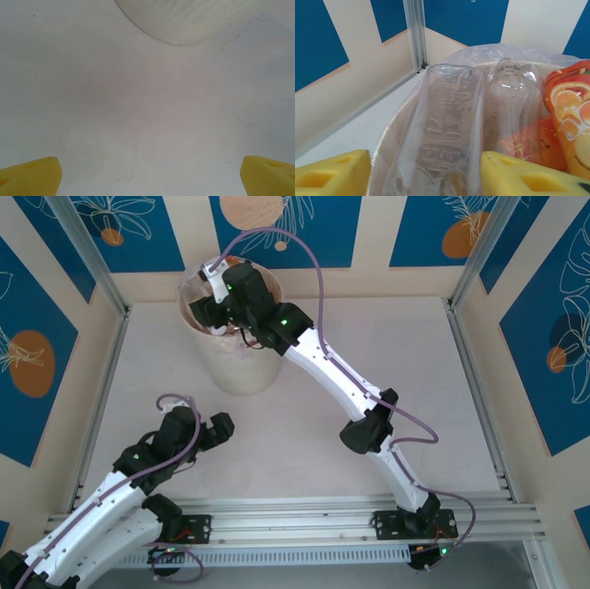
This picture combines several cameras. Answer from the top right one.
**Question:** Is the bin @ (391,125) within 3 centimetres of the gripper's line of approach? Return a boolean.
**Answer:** False

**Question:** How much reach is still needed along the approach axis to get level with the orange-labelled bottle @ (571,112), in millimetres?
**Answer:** 72 millimetres

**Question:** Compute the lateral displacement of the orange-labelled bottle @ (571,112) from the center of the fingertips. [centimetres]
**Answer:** Right by 11.9 centimetres

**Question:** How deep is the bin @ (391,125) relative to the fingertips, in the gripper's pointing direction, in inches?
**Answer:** 3.4 inches

